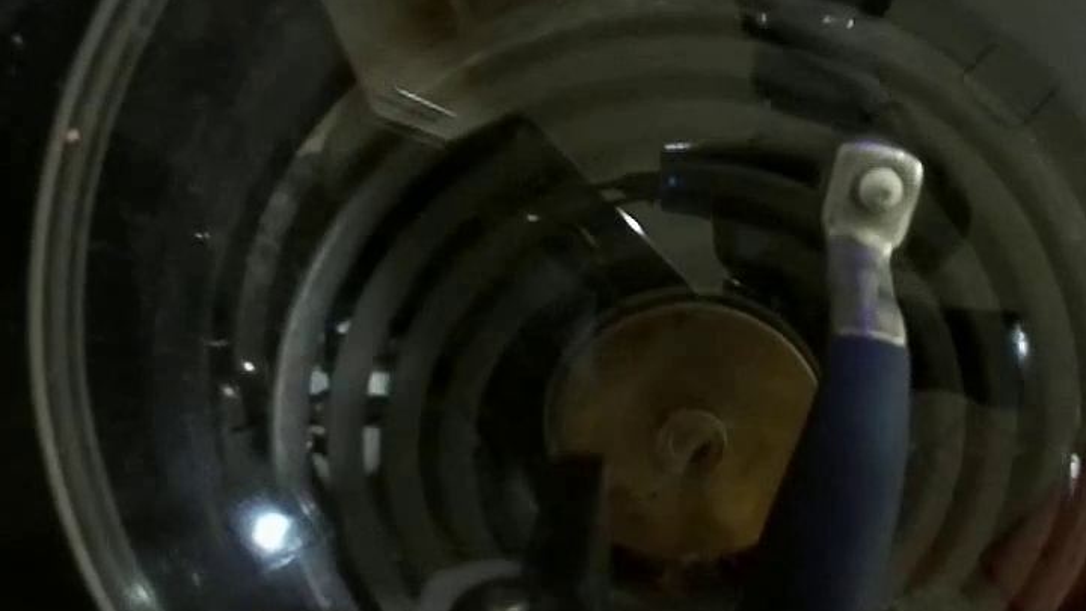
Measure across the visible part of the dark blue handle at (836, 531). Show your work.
Physical span ~ 1.8 cm
Endpoints: (772, 510), (891, 550)
Span in the image = sqrt((891 - 772)**2 + (550 - 510)**2) = 126 px
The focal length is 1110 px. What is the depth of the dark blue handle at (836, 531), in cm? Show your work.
Depth = focal length * physical span / span in the image = 1110 * 1.8 / 126 = 15.9 cm
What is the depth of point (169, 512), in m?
0.244
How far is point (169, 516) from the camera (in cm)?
24.5
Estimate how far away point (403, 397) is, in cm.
23.4
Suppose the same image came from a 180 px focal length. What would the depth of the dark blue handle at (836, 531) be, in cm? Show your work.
Depth = focal length * physical span / span in the image = 180 * 1.8 / 126 = 2.6 cm
